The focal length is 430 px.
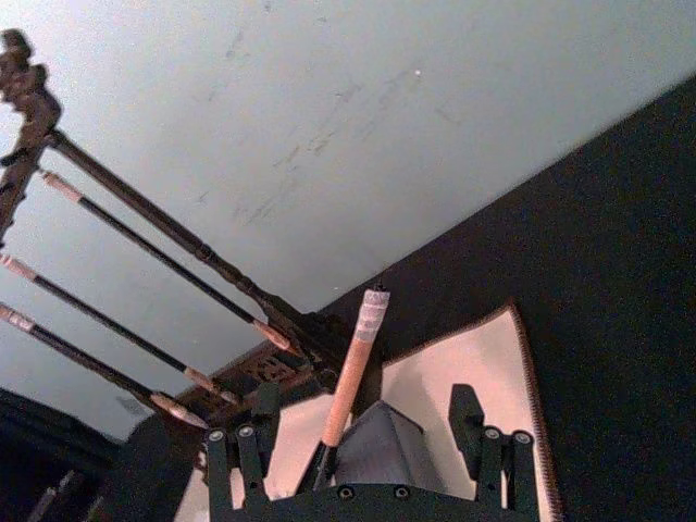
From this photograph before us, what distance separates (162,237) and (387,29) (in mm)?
383

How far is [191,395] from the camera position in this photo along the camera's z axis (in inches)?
18.46

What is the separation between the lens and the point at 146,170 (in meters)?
0.496

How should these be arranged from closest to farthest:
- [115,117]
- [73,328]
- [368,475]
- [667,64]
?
[368,475] < [667,64] < [115,117] < [73,328]

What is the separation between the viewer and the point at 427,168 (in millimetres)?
442

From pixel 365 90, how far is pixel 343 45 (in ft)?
0.147

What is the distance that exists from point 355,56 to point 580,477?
0.356 meters

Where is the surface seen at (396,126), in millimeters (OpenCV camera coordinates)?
(50, -132, 419)

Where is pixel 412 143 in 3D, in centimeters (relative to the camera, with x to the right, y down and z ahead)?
(6.7, -11.8, 42.8)

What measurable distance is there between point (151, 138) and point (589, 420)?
0.474 metres

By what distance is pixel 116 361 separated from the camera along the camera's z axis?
0.801m

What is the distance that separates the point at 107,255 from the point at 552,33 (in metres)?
0.598

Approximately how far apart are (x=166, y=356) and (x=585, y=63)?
0.458m

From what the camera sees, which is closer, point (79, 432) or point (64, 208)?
point (64, 208)

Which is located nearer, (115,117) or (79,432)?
(115,117)

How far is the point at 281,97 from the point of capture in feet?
1.362

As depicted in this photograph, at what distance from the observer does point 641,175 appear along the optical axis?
322 mm

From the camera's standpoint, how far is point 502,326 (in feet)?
1.081

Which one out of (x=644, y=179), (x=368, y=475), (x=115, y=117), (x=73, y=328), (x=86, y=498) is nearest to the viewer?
(x=368, y=475)

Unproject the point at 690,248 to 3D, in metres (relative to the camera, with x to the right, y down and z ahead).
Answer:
(0.213, -0.008, 0.263)

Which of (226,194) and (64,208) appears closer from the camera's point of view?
(226,194)

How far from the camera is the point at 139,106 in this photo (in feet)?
1.450

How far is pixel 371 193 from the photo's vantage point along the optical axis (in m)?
0.472
